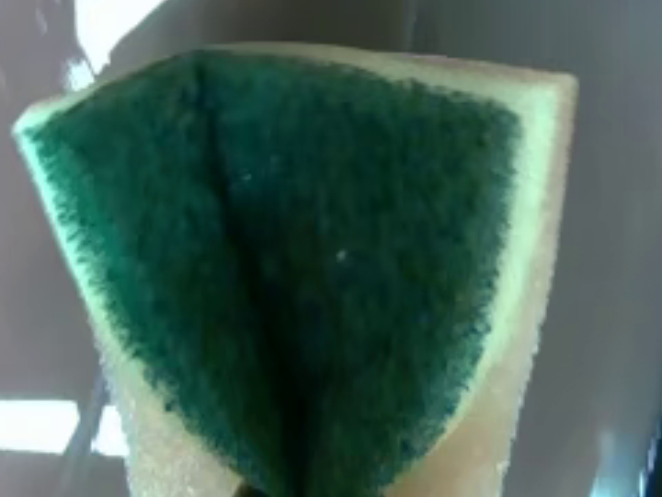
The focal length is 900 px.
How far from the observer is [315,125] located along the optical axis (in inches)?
4.20

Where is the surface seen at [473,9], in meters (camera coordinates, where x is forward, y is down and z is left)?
(0.163, -0.044, -0.026)

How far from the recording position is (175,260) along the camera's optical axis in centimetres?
10.5

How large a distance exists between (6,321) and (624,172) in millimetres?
128

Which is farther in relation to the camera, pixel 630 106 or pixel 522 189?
pixel 630 106

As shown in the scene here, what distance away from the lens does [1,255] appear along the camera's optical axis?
178 mm

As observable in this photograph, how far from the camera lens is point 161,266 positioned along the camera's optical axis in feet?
0.34

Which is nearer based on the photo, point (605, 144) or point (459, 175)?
point (459, 175)

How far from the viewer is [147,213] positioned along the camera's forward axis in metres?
0.11

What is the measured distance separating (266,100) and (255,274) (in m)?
0.02

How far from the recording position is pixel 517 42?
0.17 metres

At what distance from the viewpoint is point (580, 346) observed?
0.628ft

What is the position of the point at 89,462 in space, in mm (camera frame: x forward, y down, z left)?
(198, 47, 53)

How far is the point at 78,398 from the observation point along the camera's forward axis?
7.54 inches

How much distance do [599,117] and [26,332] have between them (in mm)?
123

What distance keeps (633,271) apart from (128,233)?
117mm

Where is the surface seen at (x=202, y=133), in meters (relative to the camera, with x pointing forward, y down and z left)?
(0.108, -0.014, 0.016)

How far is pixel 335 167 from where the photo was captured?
0.11 meters

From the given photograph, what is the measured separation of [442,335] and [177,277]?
3.1 cm

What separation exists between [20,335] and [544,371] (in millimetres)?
110
